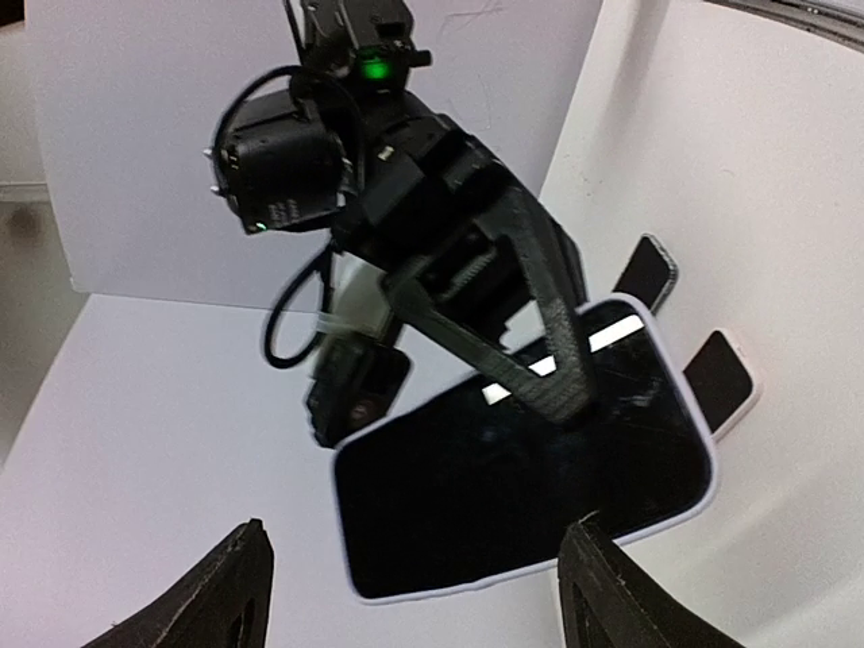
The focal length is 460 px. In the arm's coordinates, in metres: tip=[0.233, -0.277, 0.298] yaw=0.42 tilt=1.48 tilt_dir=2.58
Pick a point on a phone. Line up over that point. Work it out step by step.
Phone: at (461, 496)
Where the gripper would land: (694, 527)
Error right in the picture ≈ -0.053 m
Error up in the picture ≈ 0.021 m
Picture right, in the arm's axes = (cos(yaw), sin(yaw)) = (cos(0.42), sin(0.42)) = (0.913, 0.408)
Picture up, in the arm's axes = (-sin(yaw), cos(yaw)) = (-0.408, 0.913)
Move = error right × picture right + error up × picture up = -0.053 × (0.913, 0.408) + 0.021 × (-0.408, 0.913) = (-0.057, -0.002) m
New position = tip + move = (0.233, -0.277) + (-0.057, -0.002) = (0.176, -0.279) m
Length of the move = √((-0.057)² + (-0.002)²) = 0.057 m
Already lined up (within 0.02 m)? 0.057 ≥ 0.02, so no
